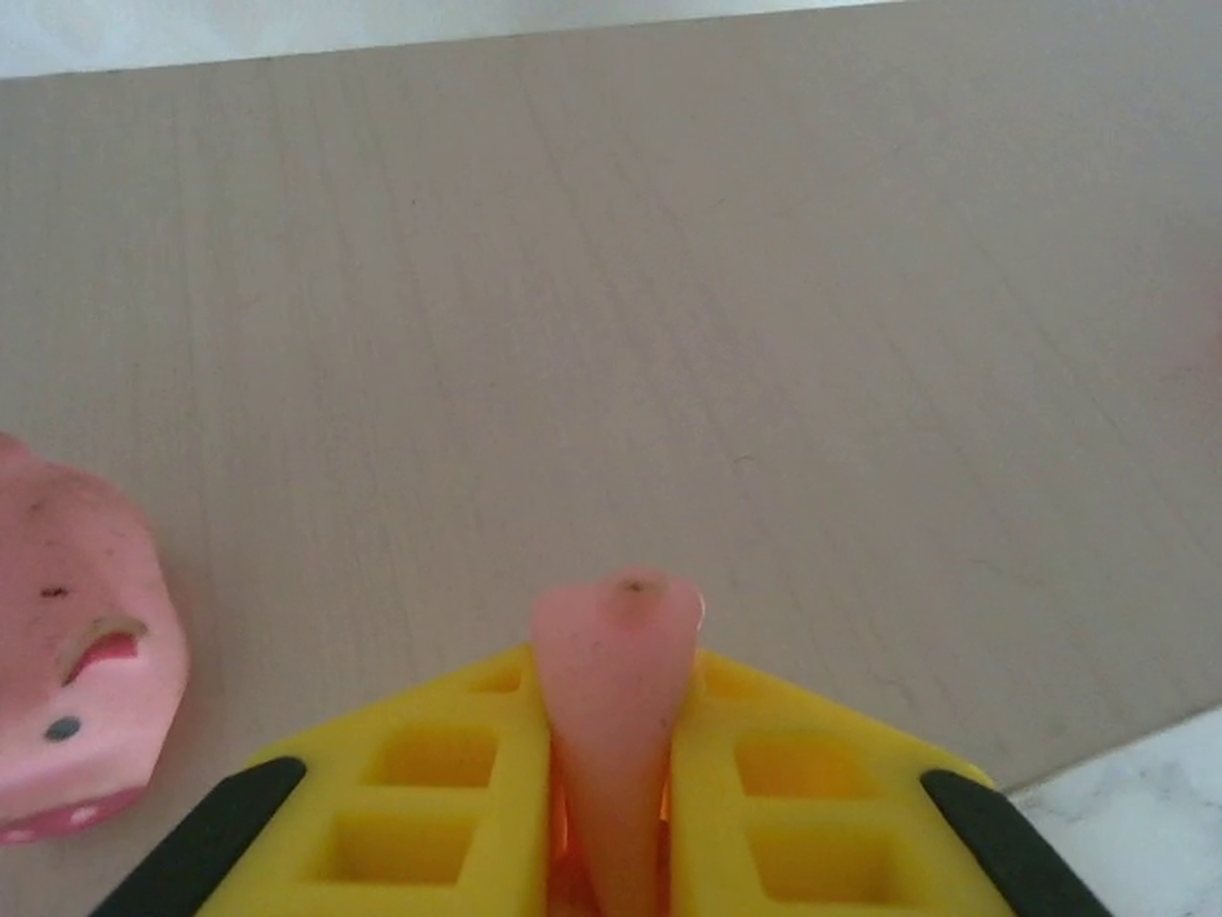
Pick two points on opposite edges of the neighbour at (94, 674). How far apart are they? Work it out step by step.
Real span: about 4.3 cm
Opposite edges: (94, 478), (94, 822)
Apparent span = 822 - 478 = 344 px
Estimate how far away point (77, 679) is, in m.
0.085
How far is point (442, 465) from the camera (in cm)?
12.7
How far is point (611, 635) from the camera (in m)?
0.079
